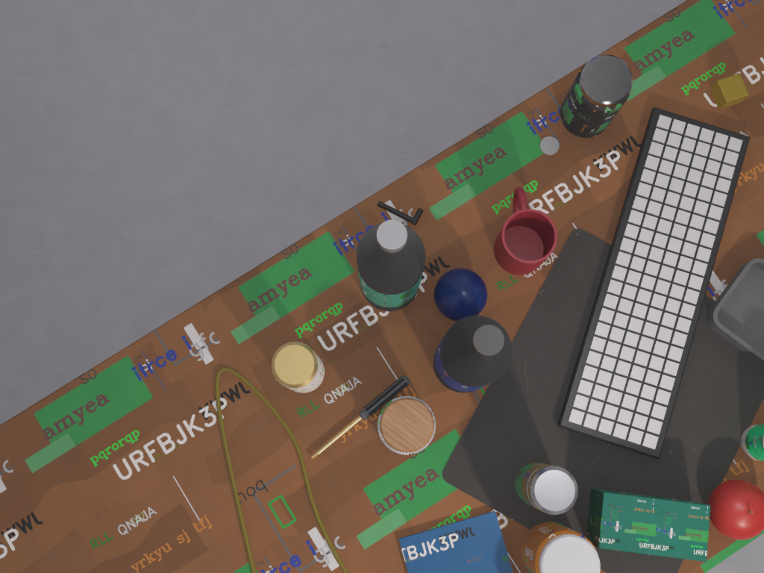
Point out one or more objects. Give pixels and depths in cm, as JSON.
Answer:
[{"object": "ball", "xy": [460, 294], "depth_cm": 118.1}, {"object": "hex key", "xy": [401, 214], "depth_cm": 125.8}]

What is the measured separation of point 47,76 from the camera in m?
1.93

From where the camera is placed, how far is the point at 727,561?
1.79m

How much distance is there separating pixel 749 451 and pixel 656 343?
0.17 meters

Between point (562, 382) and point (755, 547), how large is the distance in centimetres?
81.3

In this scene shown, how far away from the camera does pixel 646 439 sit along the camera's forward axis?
120.3cm

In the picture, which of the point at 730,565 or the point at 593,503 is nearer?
the point at 593,503

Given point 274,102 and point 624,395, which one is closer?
point 624,395

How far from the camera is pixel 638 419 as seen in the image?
1.21 m

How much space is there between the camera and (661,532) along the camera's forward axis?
1133 millimetres

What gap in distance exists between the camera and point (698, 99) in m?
1.29

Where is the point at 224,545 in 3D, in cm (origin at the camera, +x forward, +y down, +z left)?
(120.2, 31.9, 19.4)

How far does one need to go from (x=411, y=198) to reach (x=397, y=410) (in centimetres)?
29.8

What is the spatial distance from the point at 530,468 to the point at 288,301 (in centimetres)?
36.8

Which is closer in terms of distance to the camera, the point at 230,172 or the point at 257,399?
the point at 257,399

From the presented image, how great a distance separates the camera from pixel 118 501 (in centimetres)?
121.0

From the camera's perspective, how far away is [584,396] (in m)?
1.21

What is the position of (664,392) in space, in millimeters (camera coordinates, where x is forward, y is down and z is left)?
(1211, 132, -351)
